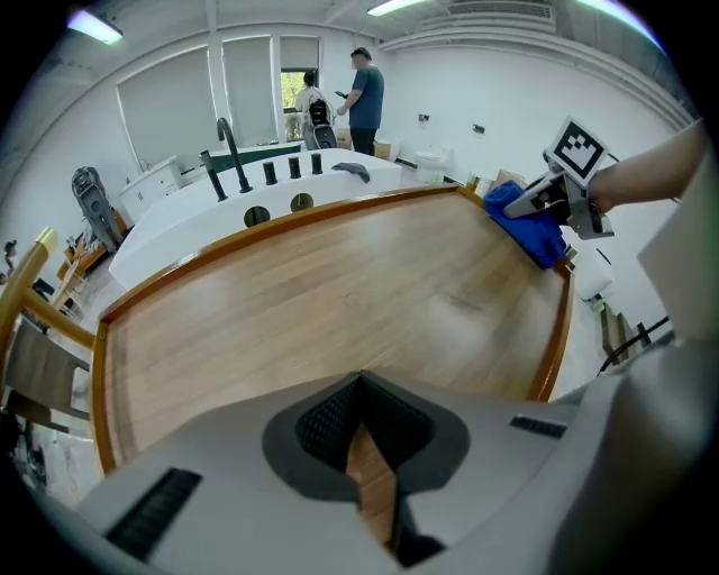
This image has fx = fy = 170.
How far are pixel (338,237) and pixel (319,221) from each other?
A: 0.02 m
B: 0.08 m
C: 0.17 m
D: 0.04 m
D
How far off is pixel (428,206) from pixel (342,243)?
A: 0.17 m
B: 0.08 m
A
What depth would a depth sensor at the camera report for pixel (342,243)?
A: 0.18 m
B: 0.37 m
C: 0.75 m
A
